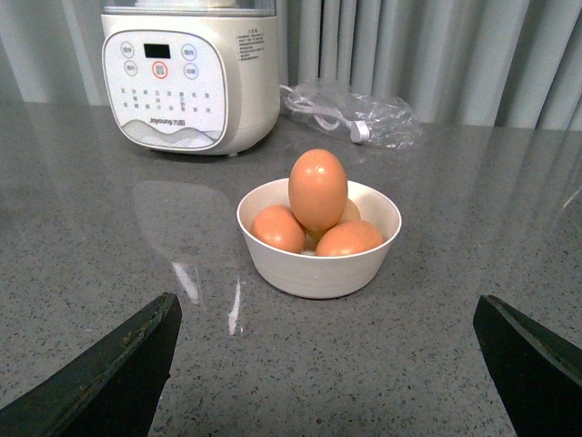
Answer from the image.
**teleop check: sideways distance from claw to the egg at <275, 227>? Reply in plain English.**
Laterally, the egg at <275, 227> lies away from the gripper tips by 0.8 in to the left.

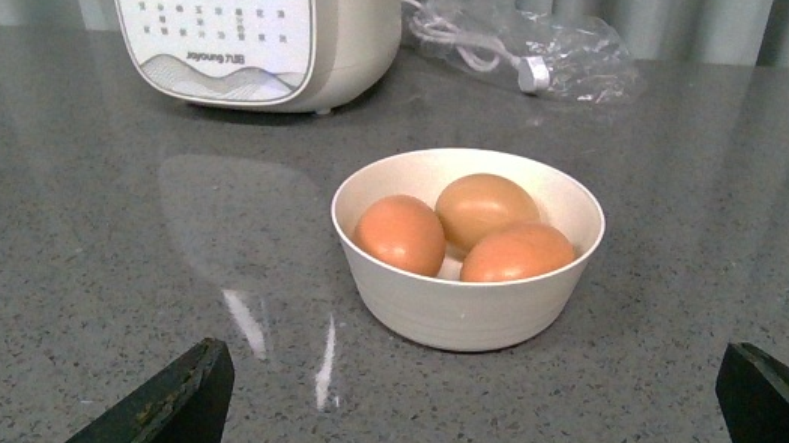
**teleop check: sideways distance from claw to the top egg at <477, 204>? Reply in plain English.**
Laterally, the top egg at <477, 204> lies away from the gripper tips by 0.8 in to the right.

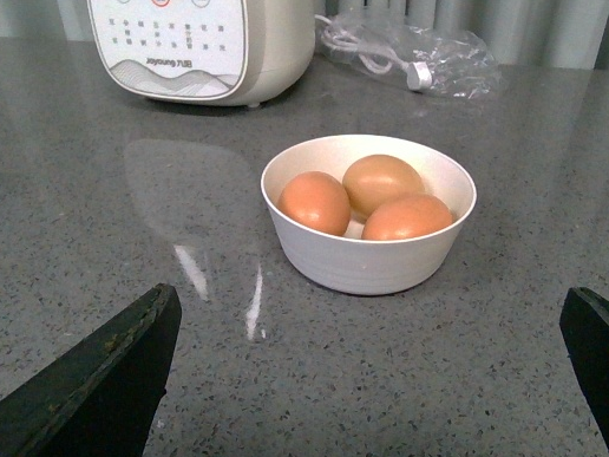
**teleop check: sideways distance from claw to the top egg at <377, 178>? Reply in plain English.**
Laterally, the top egg at <377, 178> lies away from the gripper tips by 0.9 in to the right.

